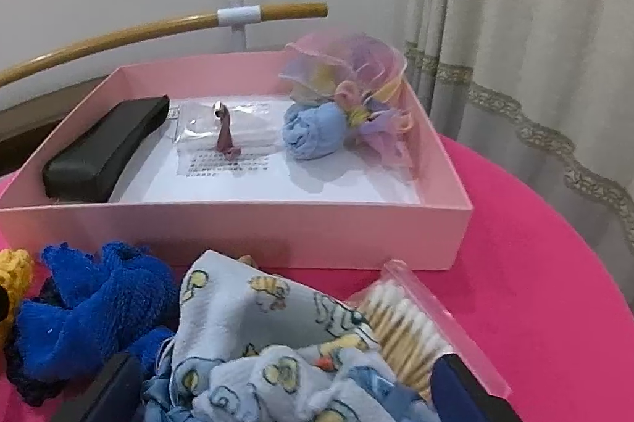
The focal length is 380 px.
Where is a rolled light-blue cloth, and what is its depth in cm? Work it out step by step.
Pixel: (312, 135)
Opposite edges: (281, 133), (347, 127)
Size in pixels = sqrt((347 - 281)^2 + (133 - 127)^2) = 66 px
Real size ≈ 4.8 cm
Distance from the camera = focal length * real size / size in pixels = 380 * 4.8 / 66 = 27.6 cm
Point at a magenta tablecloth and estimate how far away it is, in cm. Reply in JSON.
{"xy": [536, 289], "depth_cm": 19.4}
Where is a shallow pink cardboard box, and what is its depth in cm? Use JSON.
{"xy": [227, 234], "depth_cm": 19.0}
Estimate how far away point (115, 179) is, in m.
0.26
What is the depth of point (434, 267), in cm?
19.9
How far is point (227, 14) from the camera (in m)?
0.96
